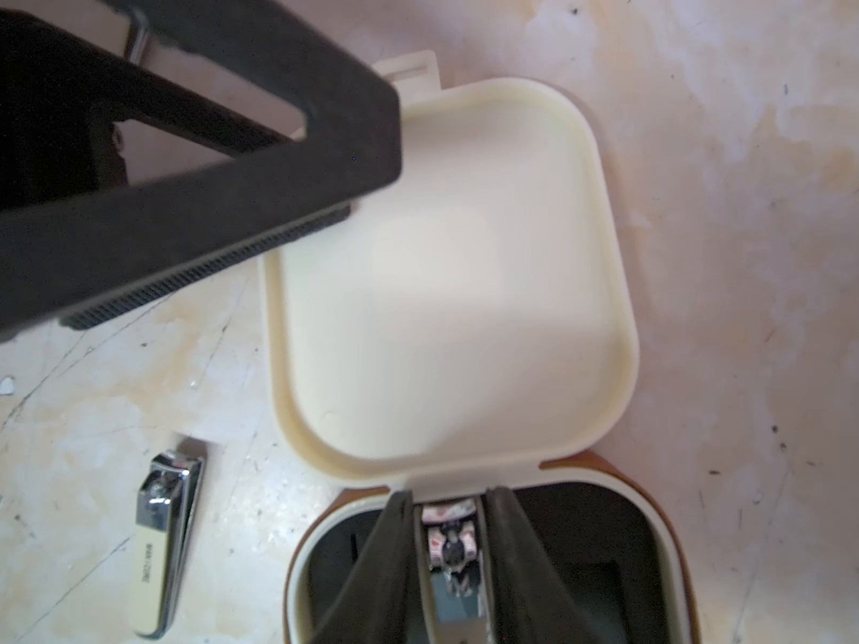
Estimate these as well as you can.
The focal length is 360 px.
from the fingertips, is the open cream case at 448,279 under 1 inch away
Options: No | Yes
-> No
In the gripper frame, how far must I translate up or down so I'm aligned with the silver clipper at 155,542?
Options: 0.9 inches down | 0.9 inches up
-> 0.9 inches down
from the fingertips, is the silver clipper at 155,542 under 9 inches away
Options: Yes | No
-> Yes
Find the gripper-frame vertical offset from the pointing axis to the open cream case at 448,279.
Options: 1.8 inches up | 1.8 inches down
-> 1.8 inches up
